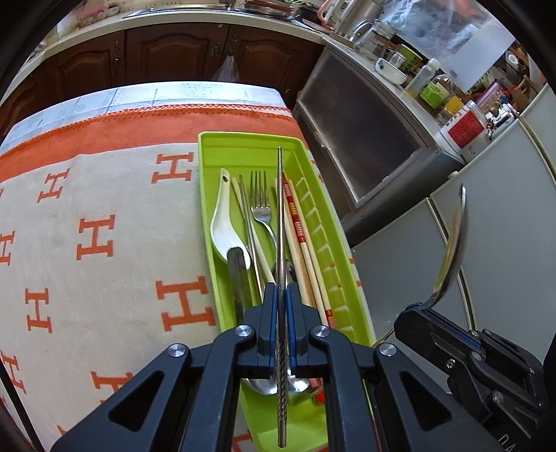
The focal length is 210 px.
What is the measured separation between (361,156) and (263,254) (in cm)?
53.5

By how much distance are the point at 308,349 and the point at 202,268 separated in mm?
135

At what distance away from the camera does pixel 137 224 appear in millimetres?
176

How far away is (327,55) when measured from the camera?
579 mm

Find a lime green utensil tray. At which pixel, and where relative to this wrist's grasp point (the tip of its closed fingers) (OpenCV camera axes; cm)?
[295,160], offset (2.2, -12.4, 11.0)

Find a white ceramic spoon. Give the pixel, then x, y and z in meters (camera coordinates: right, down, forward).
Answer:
(224,222), at (-0.049, -0.012, 0.197)

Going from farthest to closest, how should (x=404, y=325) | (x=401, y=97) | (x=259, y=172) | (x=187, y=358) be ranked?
(x=401, y=97)
(x=259, y=172)
(x=404, y=325)
(x=187, y=358)

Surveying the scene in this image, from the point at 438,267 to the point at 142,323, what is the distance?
57.0cm

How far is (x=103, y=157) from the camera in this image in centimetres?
18.6

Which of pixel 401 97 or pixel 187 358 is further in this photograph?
pixel 401 97

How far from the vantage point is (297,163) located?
0.777ft

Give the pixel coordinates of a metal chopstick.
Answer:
[279,194]

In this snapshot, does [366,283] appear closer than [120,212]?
No

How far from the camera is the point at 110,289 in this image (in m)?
0.14

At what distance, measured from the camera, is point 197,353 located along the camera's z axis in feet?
0.23

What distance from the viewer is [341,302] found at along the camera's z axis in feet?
0.61

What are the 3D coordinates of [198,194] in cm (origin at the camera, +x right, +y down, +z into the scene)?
(-8.2, -4.4, 21.2)

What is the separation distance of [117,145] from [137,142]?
1.14 inches

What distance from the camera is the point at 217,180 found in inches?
8.79

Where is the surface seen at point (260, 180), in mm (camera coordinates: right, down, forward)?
(-19, -64, 241)

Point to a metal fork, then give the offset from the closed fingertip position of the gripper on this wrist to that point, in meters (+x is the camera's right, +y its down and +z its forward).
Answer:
(260, 204), offset (-0.017, -0.067, 0.093)
